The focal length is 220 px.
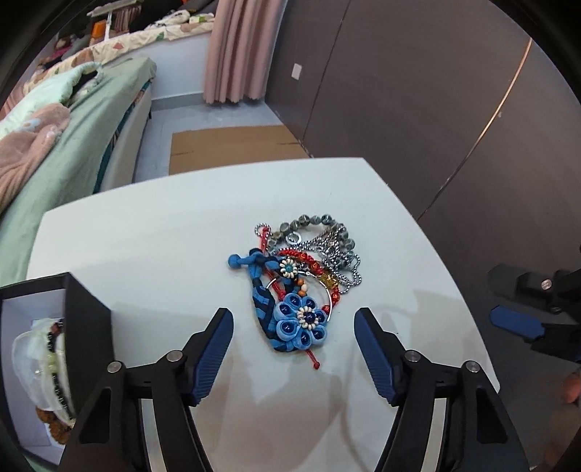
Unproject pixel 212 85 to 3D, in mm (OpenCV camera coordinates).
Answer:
(-495, -1045, 1043)

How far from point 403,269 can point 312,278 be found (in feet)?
0.32

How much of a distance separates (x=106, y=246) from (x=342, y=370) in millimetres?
214

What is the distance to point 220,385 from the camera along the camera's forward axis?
0.12 metres

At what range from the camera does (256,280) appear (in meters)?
0.16

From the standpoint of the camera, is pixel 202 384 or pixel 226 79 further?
pixel 226 79

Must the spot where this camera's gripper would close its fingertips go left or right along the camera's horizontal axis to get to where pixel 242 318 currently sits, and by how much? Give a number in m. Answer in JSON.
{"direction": "left", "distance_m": 0.034}

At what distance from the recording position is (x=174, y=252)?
0.16 metres

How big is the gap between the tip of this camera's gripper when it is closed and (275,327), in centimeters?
1.9

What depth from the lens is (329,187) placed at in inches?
9.45

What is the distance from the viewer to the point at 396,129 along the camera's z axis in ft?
1.85

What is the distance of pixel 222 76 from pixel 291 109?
0.52 meters

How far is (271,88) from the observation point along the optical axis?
4.033 ft

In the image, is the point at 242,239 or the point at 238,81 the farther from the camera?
the point at 238,81

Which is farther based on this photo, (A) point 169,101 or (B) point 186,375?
(A) point 169,101

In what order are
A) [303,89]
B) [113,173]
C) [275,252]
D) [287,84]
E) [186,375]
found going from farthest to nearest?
[287,84] → [303,89] → [113,173] → [275,252] → [186,375]

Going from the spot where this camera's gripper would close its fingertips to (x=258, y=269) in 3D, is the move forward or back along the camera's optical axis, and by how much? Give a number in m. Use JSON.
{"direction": "forward", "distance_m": 0.032}

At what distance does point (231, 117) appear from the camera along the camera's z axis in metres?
1.18

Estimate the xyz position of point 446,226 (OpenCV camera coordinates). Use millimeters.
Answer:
(418, -71, 501)

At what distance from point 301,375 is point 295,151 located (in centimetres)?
110.5

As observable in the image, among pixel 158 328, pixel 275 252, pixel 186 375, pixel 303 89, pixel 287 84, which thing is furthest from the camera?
pixel 287 84

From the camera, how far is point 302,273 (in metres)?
0.17

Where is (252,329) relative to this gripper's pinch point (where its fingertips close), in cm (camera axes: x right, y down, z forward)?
(-2.7, 1.7, 1.3)

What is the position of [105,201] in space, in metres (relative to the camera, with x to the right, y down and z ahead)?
(-0.192, -0.053, 0.166)

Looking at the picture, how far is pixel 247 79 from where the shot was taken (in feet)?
3.76

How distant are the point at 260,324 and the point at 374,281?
4.09 inches

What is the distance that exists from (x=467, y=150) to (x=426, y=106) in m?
0.17
